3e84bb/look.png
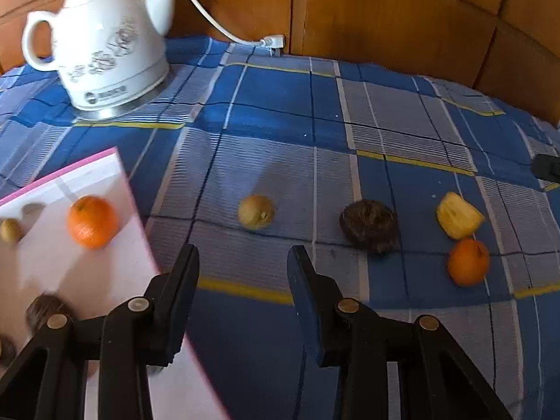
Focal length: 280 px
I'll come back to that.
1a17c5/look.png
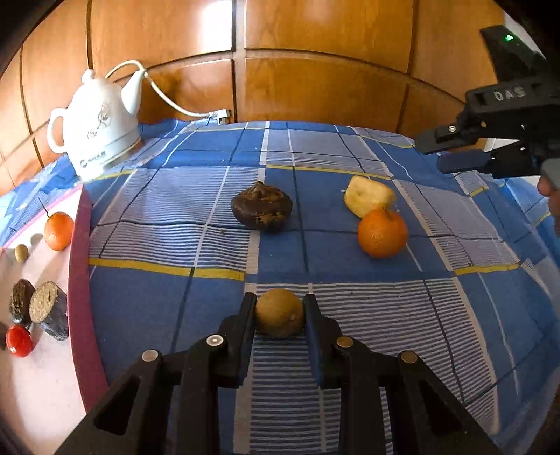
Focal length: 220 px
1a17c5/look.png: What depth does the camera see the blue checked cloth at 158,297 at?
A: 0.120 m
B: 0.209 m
A
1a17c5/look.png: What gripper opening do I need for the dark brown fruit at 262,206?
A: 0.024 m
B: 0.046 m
B
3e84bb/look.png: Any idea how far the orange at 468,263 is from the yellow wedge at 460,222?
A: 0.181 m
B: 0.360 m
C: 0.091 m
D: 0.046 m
D
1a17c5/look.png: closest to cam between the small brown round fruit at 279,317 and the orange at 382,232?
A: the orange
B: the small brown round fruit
B
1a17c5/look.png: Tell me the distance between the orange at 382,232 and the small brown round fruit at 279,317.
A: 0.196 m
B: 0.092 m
B
